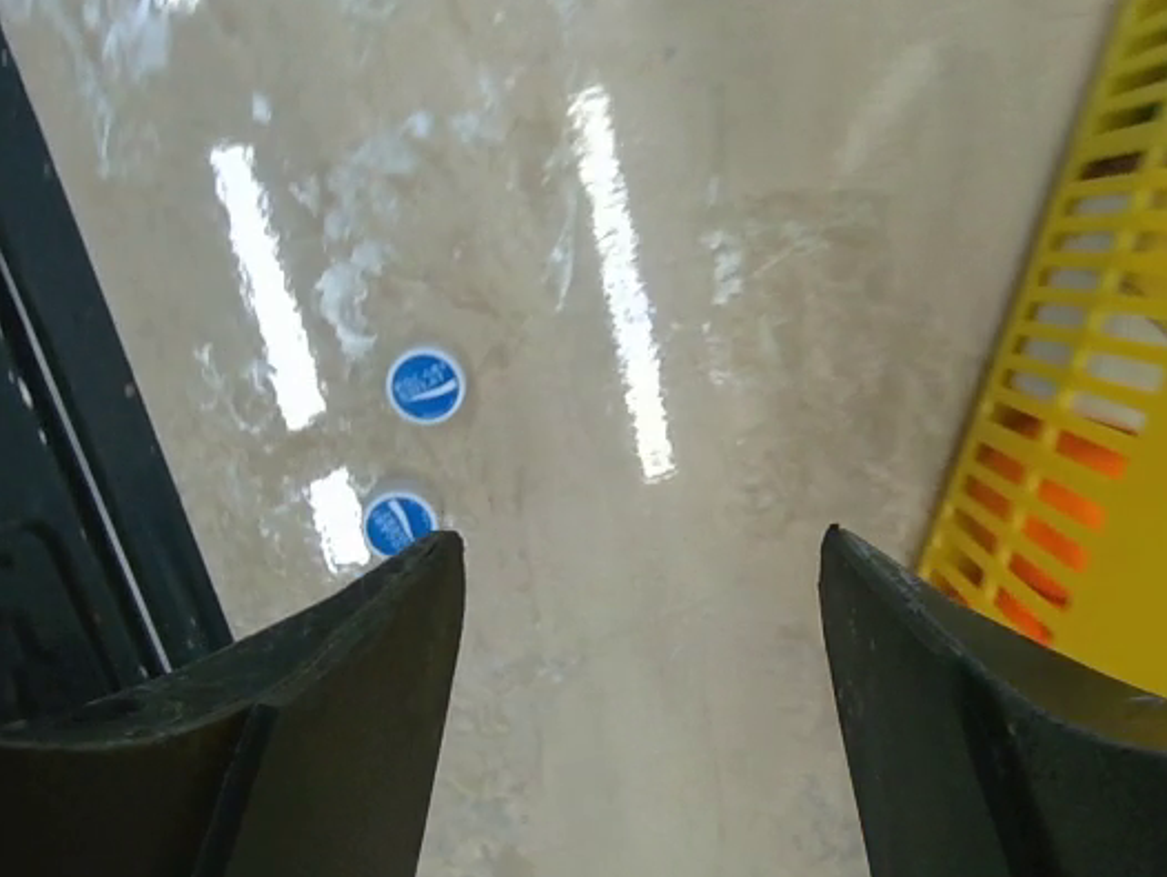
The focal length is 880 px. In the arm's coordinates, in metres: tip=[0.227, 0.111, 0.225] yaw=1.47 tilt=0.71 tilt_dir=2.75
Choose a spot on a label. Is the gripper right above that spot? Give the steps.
Label: at (424, 376)
Going straight down, the gripper lands at: (522, 385)
Gap right in the picture ≈ -0.037 m
Gap up in the picture ≈ 0.005 m
Picture right, in the arm's axes = (cos(yaw), sin(yaw)) = (cos(1.47), sin(1.47)) = (0.101, 0.995)
Picture up, in the arm's axes = (-sin(yaw), cos(yaw)) = (-0.995, 0.101)
Move = gap right × picture right + gap up × picture up = -0.037 × (0.101, 0.995) + 0.005 × (-0.995, 0.101) = (-0.009, -0.036) m
Target = tip + move = (0.227, 0.111) + (-0.009, -0.036) = (0.218, 0.075) m
Length of the move = √((-0.009)² + (-0.036)²) = 0.037 m
Lined up (within 0.02 m)? 0.037 ≥ 0.02, so no
